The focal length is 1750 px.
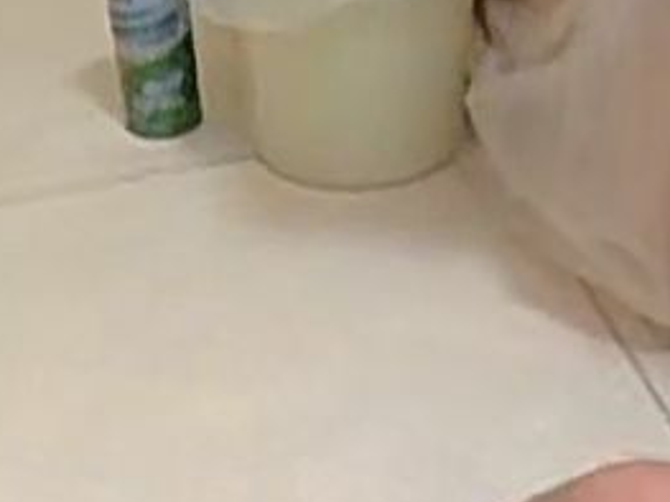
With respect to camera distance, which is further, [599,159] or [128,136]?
[128,136]

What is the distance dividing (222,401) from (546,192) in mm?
255

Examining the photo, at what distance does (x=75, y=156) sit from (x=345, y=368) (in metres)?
0.301

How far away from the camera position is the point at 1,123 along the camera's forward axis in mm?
1351

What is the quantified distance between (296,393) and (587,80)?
0.288 meters

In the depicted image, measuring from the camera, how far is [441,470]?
3.572 ft

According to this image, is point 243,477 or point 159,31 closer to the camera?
point 243,477

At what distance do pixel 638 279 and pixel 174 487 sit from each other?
32.0 cm

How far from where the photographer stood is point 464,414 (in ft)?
3.689

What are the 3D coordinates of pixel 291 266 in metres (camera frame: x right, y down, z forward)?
(-0.031, 0.011, 1.260)

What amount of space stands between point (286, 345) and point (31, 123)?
1.018 ft

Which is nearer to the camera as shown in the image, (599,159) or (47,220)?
(599,159)

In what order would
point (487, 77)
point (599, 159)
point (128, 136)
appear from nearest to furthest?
point (599, 159) → point (487, 77) → point (128, 136)

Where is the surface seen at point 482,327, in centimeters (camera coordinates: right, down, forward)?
(9.9, 5.2, 117.4)

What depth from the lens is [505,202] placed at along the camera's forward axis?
4.032ft

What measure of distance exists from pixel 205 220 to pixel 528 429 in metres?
0.323

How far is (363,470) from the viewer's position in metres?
1.105

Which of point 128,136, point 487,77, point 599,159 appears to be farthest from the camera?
point 128,136

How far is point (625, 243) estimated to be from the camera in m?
1.083

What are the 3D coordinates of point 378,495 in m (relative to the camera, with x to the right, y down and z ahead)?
(0.027, 0.152, 1.079)

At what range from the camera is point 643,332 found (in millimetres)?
1105

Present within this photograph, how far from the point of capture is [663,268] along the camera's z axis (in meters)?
1.084

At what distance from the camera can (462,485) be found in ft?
3.530
